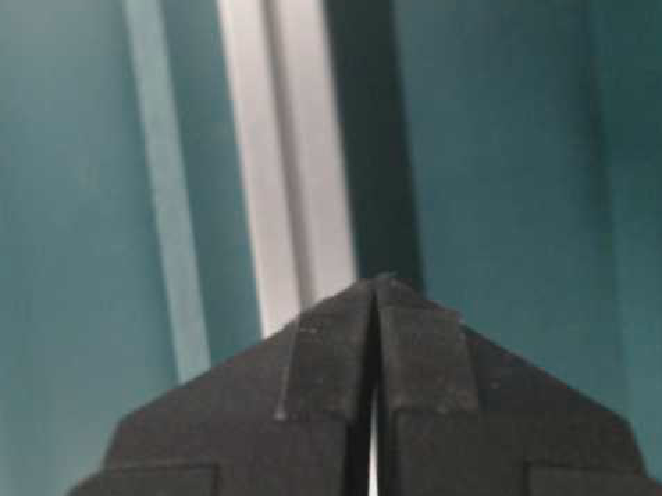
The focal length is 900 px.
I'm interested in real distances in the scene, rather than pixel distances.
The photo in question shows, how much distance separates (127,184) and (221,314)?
56mm

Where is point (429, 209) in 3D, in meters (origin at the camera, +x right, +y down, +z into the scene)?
(0.034, -0.013, 0.311)

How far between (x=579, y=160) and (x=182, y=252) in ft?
0.46

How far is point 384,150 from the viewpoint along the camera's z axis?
0.31 metres

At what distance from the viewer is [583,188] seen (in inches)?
12.19

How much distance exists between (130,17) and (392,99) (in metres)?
0.09

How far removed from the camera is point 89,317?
12.49 inches

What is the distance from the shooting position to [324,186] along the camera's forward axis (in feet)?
1.00

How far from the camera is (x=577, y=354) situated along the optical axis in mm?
310

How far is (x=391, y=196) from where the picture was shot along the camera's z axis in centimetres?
31.0

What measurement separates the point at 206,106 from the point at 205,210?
3.6 centimetres

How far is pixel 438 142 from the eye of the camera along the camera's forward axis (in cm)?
31.1

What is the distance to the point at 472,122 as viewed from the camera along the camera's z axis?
0.31 meters

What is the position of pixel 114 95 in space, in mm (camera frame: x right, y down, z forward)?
(-74, -53, 315)

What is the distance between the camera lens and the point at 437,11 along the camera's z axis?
0.31 m

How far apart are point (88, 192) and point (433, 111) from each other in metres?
0.12

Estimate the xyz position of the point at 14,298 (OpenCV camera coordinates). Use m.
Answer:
(-0.111, 0.018, 0.318)
